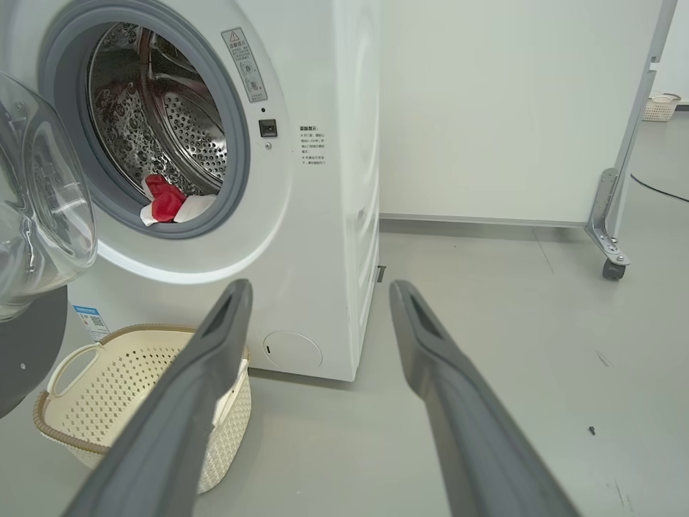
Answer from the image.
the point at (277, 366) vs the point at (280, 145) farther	point at (277, 366)
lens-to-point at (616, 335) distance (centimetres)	76.3
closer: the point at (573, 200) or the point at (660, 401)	point at (660, 401)
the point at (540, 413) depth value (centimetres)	60.5
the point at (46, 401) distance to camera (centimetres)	44.4
